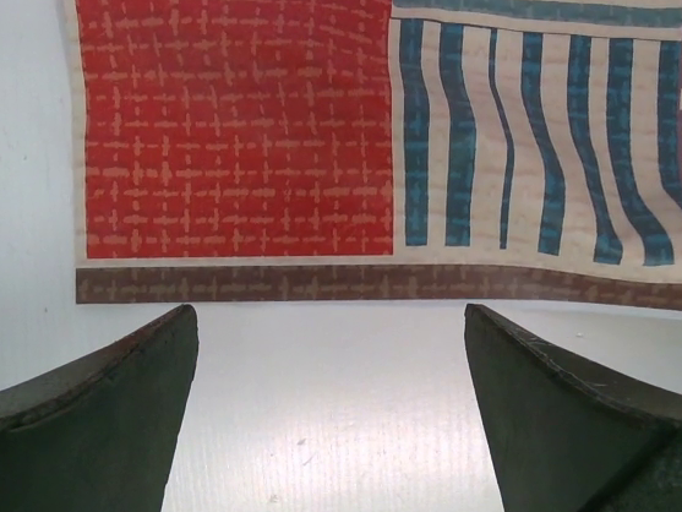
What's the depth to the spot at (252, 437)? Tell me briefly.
The distance from the camera to the spot at (252, 437) is 9.5 in.
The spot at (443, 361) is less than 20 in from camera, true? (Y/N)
Y.
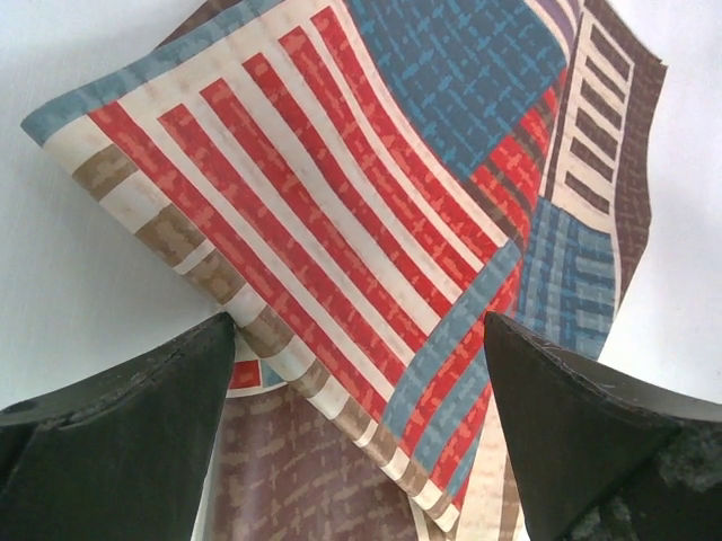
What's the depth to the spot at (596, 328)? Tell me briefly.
The distance from the camera to the spot at (596, 328) is 11.3 in.
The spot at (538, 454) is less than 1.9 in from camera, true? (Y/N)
N.
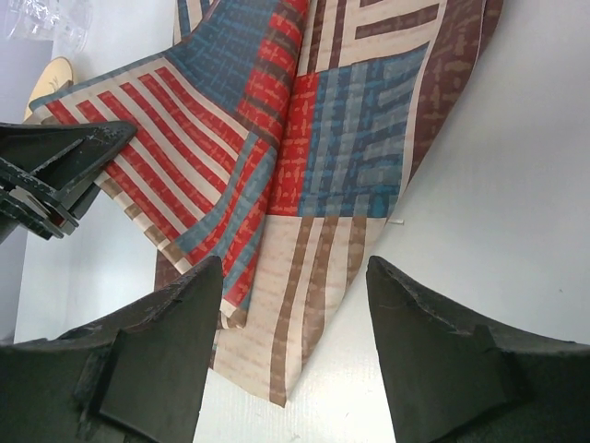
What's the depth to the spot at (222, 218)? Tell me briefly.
The distance from the camera to the spot at (222, 218) is 10.6 in.
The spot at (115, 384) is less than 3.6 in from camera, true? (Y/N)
Y.
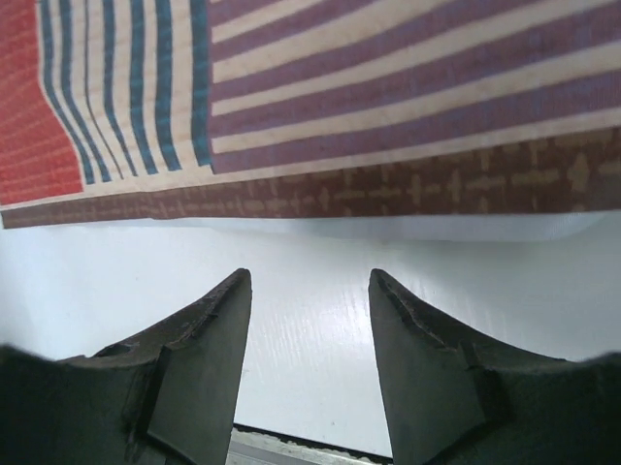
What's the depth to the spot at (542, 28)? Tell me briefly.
The distance from the camera to the spot at (542, 28) is 4.6 in.
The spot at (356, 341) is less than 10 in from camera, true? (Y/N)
Y.
